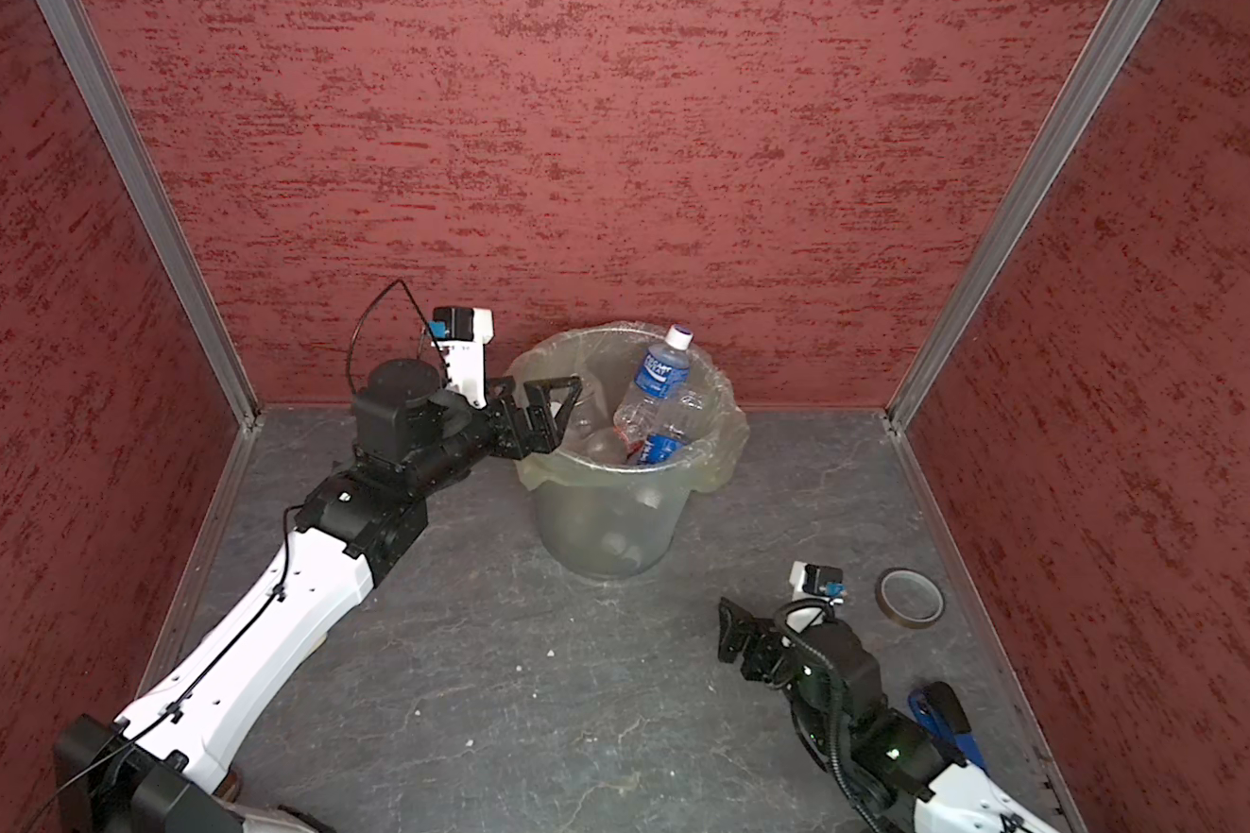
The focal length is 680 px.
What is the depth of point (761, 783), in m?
0.84
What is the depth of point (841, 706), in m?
0.60
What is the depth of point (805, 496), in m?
1.12
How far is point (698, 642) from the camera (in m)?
0.96
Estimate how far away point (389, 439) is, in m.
0.53
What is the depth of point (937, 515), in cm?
116.4
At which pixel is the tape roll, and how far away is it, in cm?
(910, 597), 100.3 cm
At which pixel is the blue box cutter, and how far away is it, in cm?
(938, 705), 85.4 cm
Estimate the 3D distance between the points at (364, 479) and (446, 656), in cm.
44.8
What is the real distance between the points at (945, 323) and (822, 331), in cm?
18.4
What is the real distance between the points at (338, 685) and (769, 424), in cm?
83.0
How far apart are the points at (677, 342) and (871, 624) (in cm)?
49.4
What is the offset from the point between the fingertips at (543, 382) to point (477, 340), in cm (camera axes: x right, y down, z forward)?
-6.0, -2.6, -8.8
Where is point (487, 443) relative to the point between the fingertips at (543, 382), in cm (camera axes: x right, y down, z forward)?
-5.2, 6.7, -7.9
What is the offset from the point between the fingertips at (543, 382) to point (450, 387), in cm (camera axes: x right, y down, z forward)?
-8.5, 1.7, -8.7
